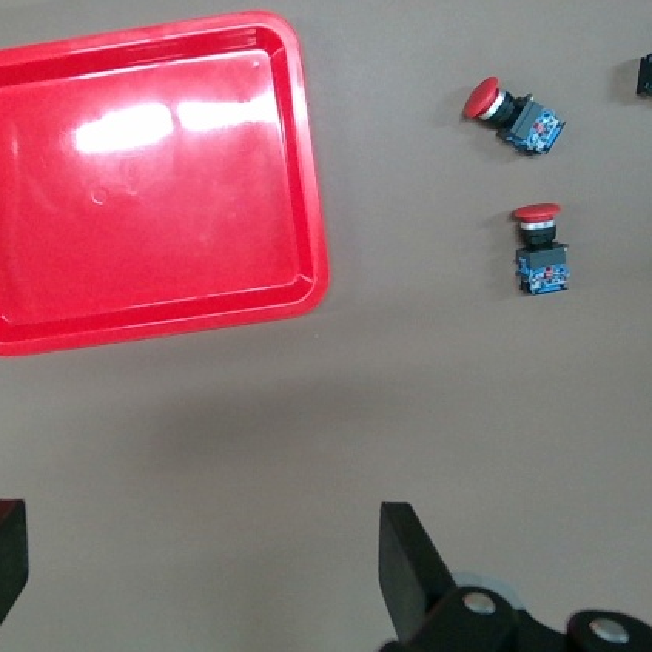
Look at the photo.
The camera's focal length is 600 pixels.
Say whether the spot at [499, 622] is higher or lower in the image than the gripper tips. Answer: The spot at [499, 622] is lower in the image.
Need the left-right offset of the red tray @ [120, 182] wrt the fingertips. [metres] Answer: Roughly 0.101 m to the left for the red tray @ [120, 182].
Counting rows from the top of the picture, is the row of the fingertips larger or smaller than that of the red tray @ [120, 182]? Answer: The row number is larger for the fingertips.
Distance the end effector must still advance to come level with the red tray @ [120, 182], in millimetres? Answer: About 394 mm.
